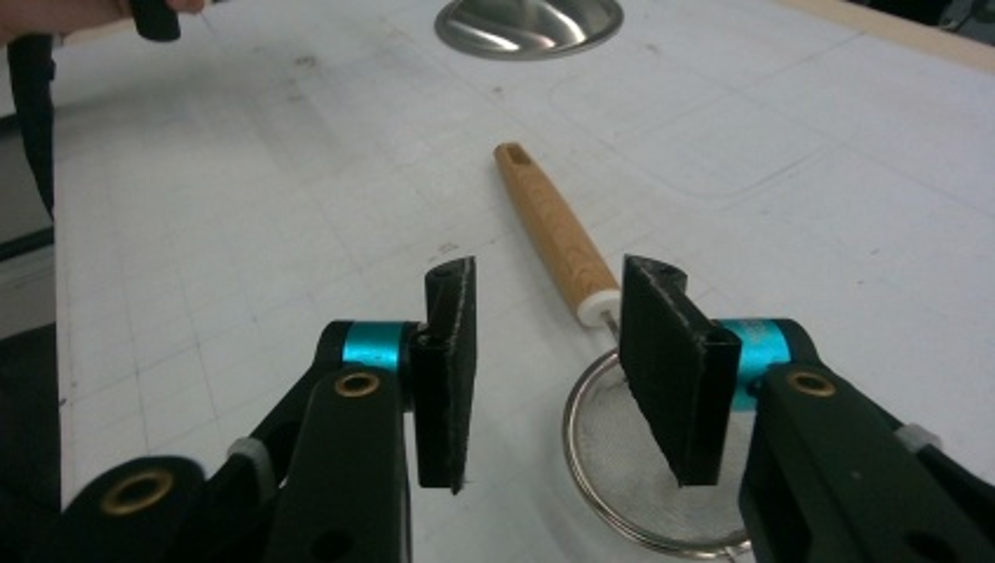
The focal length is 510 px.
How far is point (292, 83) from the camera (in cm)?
36.0
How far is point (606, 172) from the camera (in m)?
0.26
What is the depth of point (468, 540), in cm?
15.0
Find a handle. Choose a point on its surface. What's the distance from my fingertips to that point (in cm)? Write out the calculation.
Where the fingertips would meet: at (537, 310), depth ≈ 11.2 cm
Handle: at (571, 256), depth ≈ 19.9 cm
Ahead = object depth - fingertip depth = 19.9 - 11.2 = 8.7 cm
Right of the fingertips ≈ 2.0 cm
Down from the fingertips ≈ -1.6 cm
Distance = √(ahead² + right² + down²) = √(8.7² + 2.0² + (-1.6)²) = 9.1 cm
